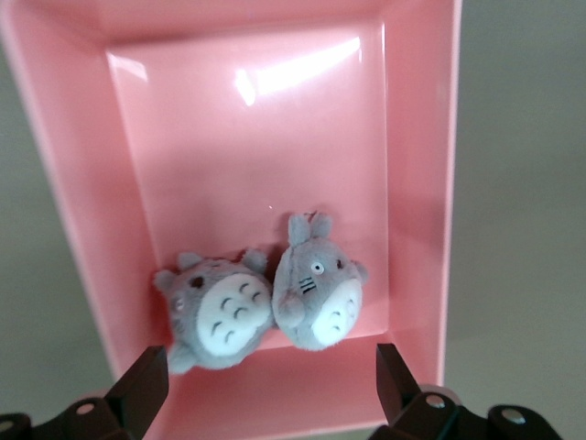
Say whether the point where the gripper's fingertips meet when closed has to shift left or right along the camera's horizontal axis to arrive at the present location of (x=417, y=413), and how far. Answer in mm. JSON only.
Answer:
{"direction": "right", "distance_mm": 45}

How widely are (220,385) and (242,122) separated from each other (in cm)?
24.6

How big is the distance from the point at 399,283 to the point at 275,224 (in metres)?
0.126

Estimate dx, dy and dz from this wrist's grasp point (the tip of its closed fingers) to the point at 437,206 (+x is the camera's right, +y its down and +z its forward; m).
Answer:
(0.106, -0.070, 0.074)

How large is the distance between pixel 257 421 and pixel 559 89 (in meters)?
0.385

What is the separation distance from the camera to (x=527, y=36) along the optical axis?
0.287 m

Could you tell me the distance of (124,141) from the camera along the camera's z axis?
0.957ft

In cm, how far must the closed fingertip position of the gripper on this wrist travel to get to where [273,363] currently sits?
21.1

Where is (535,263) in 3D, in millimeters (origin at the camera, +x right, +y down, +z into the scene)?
(245, 43, 358)

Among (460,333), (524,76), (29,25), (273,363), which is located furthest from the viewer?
(460,333)

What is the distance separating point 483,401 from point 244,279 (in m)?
0.336

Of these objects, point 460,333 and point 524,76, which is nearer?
point 524,76

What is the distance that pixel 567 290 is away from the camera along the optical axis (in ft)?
1.221

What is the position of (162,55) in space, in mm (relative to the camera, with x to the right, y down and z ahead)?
(-103, -129, 273)

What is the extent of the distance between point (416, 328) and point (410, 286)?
0.119 ft

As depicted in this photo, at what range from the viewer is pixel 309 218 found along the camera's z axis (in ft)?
1.064

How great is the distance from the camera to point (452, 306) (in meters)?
0.370

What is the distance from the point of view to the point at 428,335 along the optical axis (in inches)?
10.98

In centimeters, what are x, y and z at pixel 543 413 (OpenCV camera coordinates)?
(30.4, 23.5, 43.0)

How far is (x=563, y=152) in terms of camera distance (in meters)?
0.321

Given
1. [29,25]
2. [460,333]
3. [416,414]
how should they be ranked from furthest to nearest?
[460,333] → [29,25] → [416,414]

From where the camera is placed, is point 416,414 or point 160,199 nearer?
point 416,414

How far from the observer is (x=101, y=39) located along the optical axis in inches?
9.97

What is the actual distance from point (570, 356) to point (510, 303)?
0.374 feet

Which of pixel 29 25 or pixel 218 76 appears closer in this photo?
pixel 29 25

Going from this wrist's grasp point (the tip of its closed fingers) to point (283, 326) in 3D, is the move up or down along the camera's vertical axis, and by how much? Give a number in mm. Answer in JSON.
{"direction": "down", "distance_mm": 24}

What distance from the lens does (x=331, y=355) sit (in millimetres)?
358
